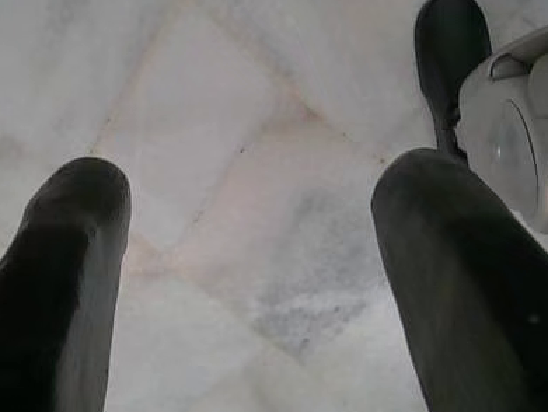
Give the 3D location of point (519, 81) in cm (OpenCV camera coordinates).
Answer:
(12.9, -6.6, 30.5)

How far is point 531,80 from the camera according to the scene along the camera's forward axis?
0.28 meters

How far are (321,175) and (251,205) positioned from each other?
85mm

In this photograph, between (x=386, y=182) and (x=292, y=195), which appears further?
(x=292, y=195)

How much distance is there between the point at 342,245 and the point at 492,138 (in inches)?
12.17

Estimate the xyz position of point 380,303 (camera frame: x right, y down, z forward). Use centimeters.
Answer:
(12.0, 10.9, 66.0)

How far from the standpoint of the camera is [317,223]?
2.089 ft

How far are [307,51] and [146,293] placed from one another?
343 mm

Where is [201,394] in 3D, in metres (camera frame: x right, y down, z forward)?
(-0.091, 0.237, 0.716)

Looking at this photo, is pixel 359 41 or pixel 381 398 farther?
pixel 381 398

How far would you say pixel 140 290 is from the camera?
26.73 inches

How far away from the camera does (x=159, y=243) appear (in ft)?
2.15

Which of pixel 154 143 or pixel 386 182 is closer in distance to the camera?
pixel 386 182

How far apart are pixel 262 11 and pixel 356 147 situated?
17.4 cm

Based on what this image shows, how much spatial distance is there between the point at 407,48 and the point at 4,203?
495 mm

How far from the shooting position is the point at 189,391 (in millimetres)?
716

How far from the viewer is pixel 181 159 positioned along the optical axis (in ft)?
2.04

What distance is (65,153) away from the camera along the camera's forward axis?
2.050 feet

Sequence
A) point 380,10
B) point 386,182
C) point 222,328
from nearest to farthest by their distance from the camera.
point 386,182 < point 380,10 < point 222,328

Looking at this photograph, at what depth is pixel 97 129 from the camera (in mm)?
615

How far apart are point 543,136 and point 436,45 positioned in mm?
314

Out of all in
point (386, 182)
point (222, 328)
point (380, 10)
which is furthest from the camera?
point (222, 328)

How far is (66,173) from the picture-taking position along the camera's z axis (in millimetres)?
97
